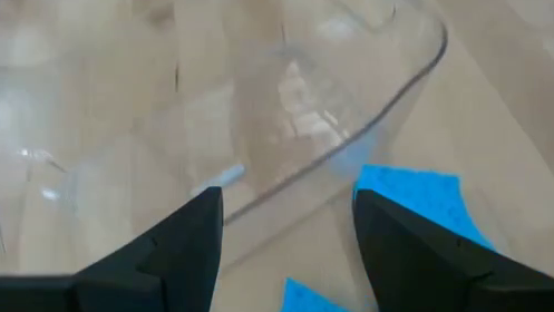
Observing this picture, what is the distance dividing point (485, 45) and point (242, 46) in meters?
0.200

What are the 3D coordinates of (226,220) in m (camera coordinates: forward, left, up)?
(0.254, 0.036, -0.045)

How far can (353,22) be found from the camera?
1.058 ft

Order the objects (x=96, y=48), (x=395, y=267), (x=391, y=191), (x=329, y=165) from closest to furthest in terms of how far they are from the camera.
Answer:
(x=395, y=267)
(x=391, y=191)
(x=329, y=165)
(x=96, y=48)

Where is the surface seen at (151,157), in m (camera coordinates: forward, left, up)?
(0.287, 0.102, -0.001)

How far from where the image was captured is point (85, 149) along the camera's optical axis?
300 mm

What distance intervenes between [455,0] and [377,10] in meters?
0.065

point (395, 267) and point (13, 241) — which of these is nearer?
point (395, 267)

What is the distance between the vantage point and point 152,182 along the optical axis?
276mm

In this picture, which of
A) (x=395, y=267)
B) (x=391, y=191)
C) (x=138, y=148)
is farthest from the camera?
(x=138, y=148)

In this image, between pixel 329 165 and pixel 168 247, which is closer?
pixel 168 247

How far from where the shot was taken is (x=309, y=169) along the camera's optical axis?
0.860ft

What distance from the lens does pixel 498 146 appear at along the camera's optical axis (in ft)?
0.814

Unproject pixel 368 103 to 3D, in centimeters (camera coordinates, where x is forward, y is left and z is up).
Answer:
(28.1, -7.0, 4.1)

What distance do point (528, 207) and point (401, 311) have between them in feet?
0.627

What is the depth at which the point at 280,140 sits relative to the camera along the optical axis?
0.909 ft

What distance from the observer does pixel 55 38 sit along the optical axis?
0.379 metres

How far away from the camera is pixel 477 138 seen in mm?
253

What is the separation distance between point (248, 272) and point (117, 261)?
0.599 ft

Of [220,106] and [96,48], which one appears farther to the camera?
[96,48]

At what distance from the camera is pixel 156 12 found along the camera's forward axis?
0.371 metres

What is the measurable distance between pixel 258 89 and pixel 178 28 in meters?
0.121

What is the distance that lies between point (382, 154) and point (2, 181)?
1.034 ft
